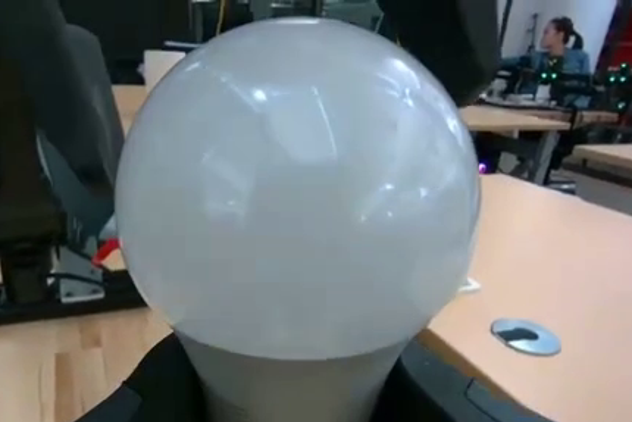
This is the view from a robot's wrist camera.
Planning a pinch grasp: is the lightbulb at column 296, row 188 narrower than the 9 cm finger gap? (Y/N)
Y

